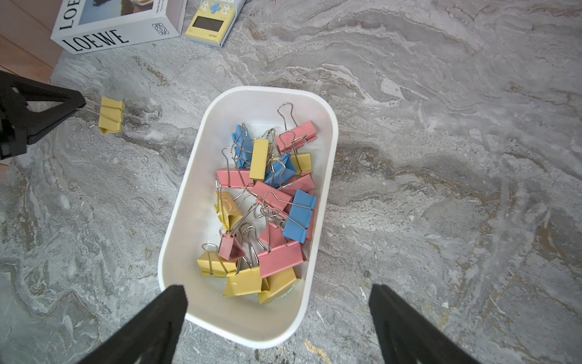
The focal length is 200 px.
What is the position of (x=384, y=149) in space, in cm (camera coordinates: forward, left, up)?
(26.2, -13.6, 3.6)

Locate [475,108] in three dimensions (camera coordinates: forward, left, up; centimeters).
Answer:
(25.0, -24.2, 8.2)

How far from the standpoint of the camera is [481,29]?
0.270m

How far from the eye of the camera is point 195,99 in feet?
1.143

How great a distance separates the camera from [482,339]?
20.1 centimetres

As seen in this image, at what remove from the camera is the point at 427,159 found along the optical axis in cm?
24.8

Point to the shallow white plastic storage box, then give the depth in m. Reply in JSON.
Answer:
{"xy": [194, 205], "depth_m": 0.255}

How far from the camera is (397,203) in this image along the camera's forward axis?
24.5cm

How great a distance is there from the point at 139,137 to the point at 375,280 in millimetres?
414

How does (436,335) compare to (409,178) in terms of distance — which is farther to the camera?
(409,178)

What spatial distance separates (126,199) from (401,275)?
40.5 centimetres

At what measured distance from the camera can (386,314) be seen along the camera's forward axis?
3.21 inches

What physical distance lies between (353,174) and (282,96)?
0.129 metres

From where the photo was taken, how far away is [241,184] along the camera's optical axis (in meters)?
0.283

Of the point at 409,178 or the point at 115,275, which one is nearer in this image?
the point at 409,178

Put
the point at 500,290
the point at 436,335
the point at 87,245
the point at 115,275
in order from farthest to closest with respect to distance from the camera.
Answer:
the point at 87,245 → the point at 115,275 → the point at 500,290 → the point at 436,335

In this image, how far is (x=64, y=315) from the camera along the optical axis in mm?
303

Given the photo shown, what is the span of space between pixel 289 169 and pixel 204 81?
0.760 feet
